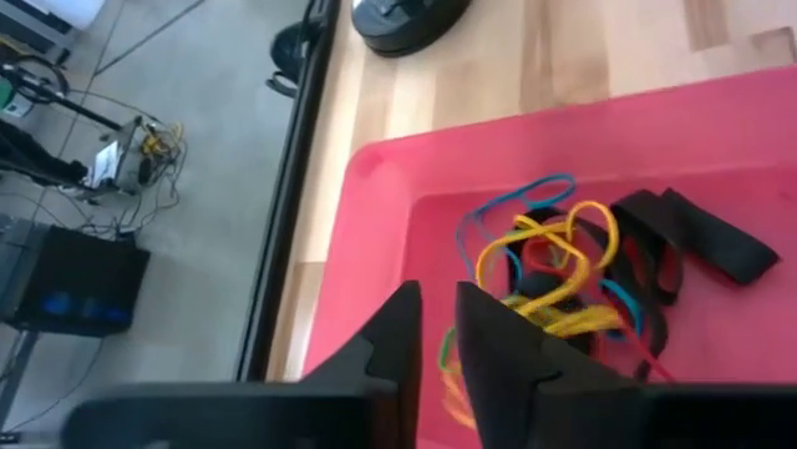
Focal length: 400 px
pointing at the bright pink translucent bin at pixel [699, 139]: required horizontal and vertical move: right: 13.4 cm / up: 3.0 cm
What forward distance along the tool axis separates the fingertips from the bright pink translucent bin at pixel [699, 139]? 10.1 cm
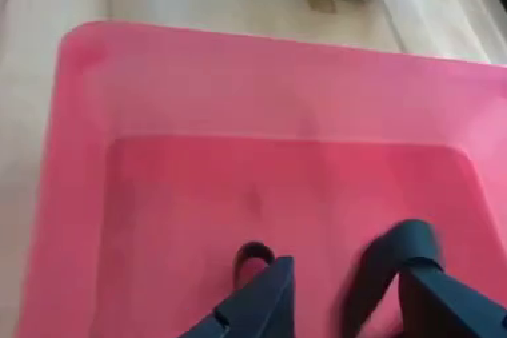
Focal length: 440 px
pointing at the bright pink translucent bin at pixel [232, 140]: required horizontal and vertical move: left: 5.9 cm / up: 0.1 cm
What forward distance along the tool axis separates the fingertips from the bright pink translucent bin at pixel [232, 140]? 15.7 cm
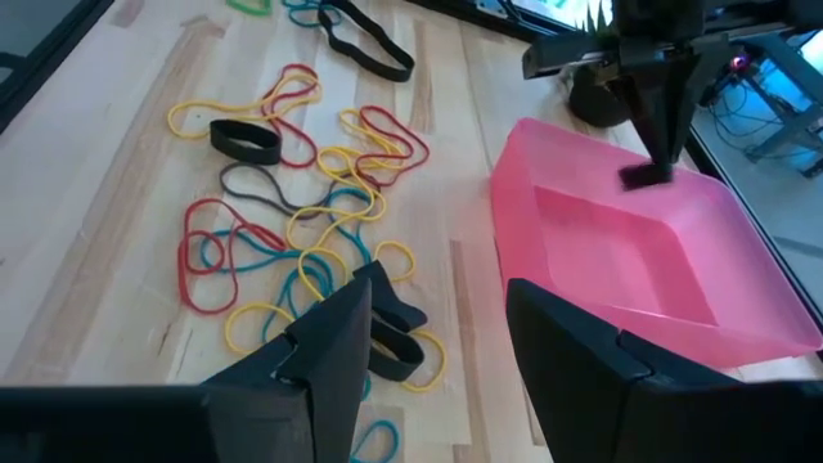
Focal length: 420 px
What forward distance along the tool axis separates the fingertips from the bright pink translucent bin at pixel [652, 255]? 29.8 cm
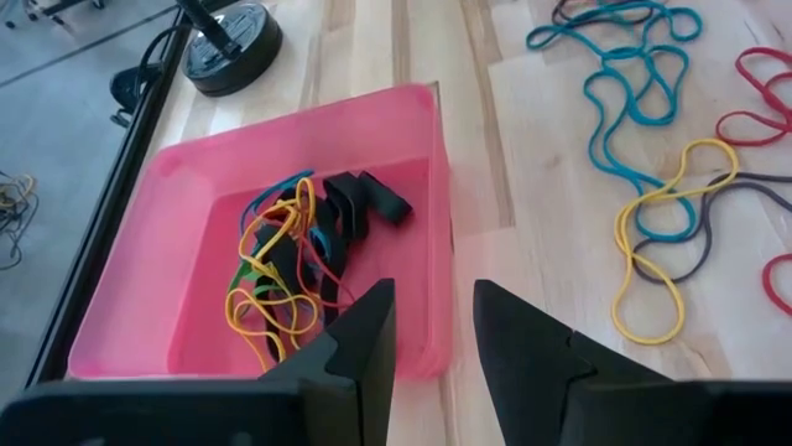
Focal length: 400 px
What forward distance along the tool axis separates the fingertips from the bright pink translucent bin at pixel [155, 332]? 16.8 cm
